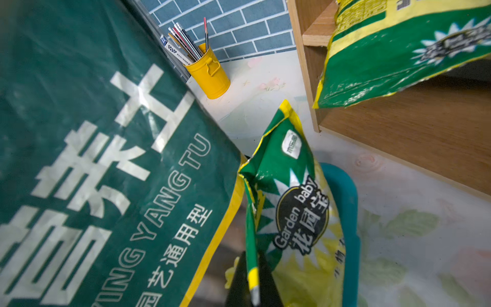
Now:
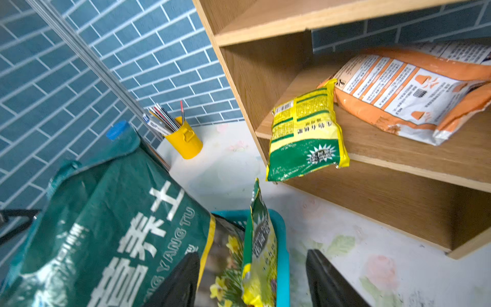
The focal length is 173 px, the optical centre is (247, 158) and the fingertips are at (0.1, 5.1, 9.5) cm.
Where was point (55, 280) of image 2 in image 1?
out of view
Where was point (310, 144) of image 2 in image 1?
[427, 27]
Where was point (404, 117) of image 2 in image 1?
out of view
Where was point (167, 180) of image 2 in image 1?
[156, 64]
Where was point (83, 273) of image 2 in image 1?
out of view
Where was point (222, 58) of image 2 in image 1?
out of view
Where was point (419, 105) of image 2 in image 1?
out of view
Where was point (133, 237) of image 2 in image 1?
[74, 170]
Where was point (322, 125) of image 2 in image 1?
out of view
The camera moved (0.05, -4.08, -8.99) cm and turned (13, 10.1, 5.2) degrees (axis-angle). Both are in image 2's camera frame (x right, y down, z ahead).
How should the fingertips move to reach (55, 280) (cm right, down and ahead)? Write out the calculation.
Match in image 1: out of view, so can't triangulate
Depth by eye ≈ 12.2 cm
Right of the camera ≈ -13.7 cm
Down from the camera ≈ 8.1 cm
From the fingertips = (right, down, depth) - fingertips = (-13.7, 8.1, 12.2) - (0.1, 5.1, 9.5) = (-13.8, 3.0, 2.7) cm
Is that point where the fingertips would close? no
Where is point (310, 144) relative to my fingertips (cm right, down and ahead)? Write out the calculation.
Match in image 1: (427, 27)
Lens distortion: small
Corrected for the turn = (427, 27) rotated by (-13, -10.1, -5.2) degrees = (349, 82)
Parallax in y = 82 - 144 = -62 px
Pixels from centre = 82 - 158 = -76 px
Depth = (focal length * move down - pixels from centre * move ahead) / parallax = (173 * (-4.08) - (-76) * (-8.99)) / (-62) = (-705.84 - 683.24) / (-62) = -1389.08 / (-62) = 22.4 cm
Right of the camera ≈ 8.3 cm
Down from the camera ≈ -1.7 cm
From the fingertips = (right, down, depth) - fingertips = (8.3, -1.7, 22.4) - (0.1, 5.1, 9.5) = (8.2, -6.8, 12.9) cm
Is that point where the fingertips would close? no
